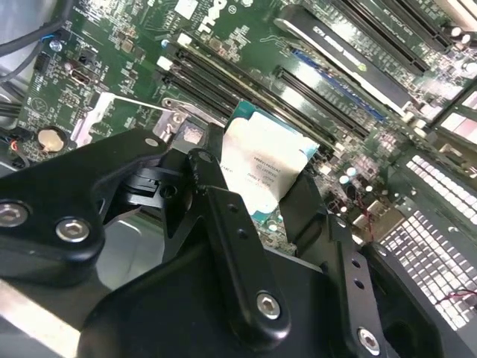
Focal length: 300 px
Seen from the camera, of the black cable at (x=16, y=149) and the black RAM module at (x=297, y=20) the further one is the black cable.
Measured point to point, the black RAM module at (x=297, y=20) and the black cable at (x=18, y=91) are 23.4 centimetres apart.
